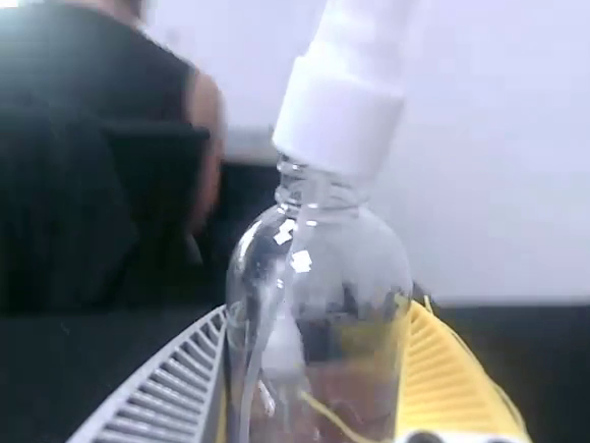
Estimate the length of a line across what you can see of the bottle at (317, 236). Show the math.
Physical span ≈ 3.5 cm
Edge pixels: (243, 236), (396, 238)
Apparent span = √((396 − 243)² + (238 − 236)²) = 153 px
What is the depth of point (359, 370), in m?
0.099
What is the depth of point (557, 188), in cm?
87.8
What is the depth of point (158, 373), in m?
0.096
